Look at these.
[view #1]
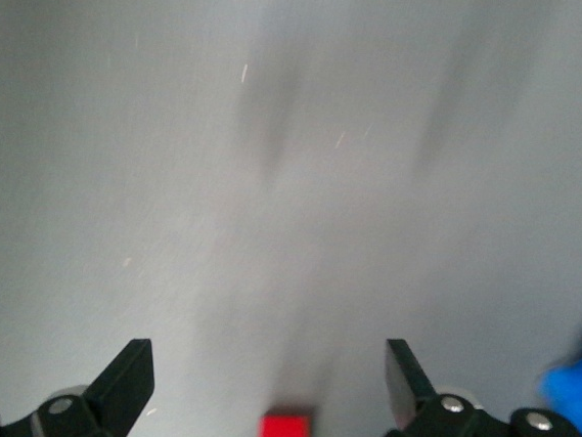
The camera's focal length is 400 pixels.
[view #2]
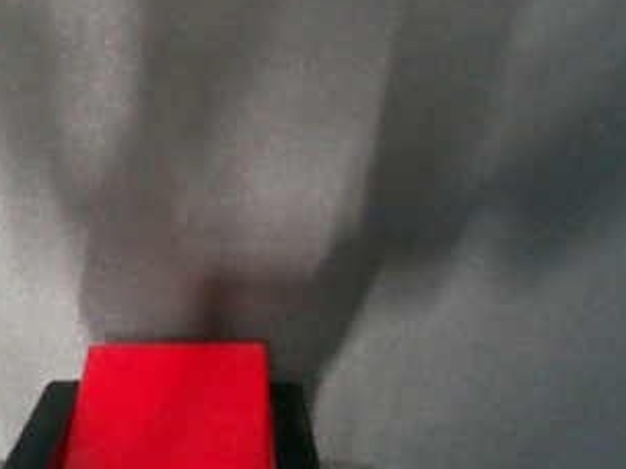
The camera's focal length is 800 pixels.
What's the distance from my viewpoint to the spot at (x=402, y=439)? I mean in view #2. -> 18.3 centimeters
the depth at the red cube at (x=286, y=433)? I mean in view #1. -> 29.9 centimeters
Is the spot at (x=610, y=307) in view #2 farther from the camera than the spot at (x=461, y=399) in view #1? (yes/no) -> Yes
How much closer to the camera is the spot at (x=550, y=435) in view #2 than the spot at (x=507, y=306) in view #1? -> 9.8 centimeters
